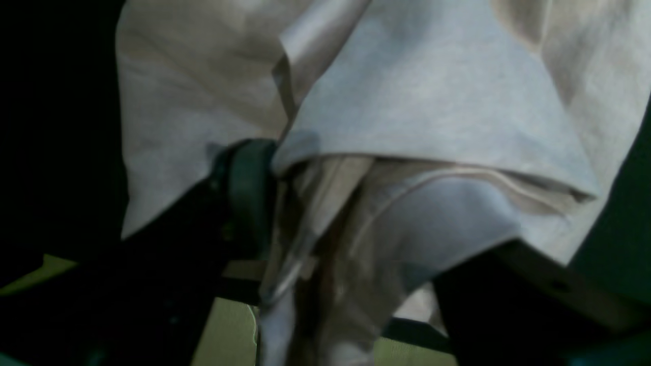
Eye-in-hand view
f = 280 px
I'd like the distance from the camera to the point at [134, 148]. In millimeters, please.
Approximately 141 millimeters.

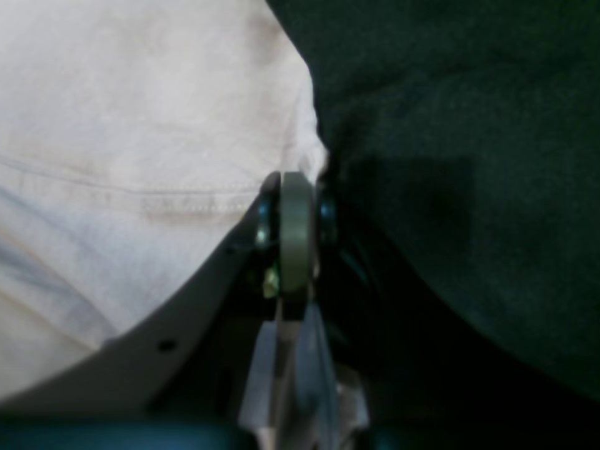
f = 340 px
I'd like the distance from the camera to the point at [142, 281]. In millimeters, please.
Approximately 131 millimeters.

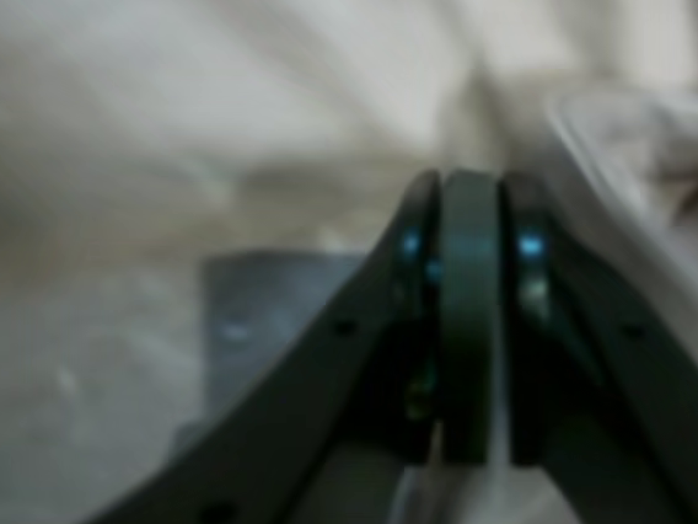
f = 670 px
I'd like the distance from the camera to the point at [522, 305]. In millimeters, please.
Approximately 85 millimeters.

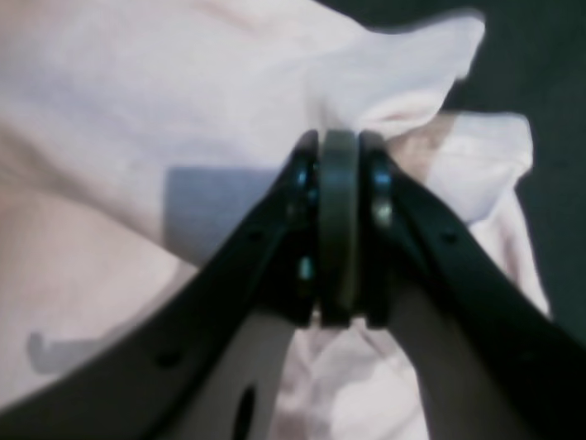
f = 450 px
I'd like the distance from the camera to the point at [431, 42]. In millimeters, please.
Approximately 183 millimeters.

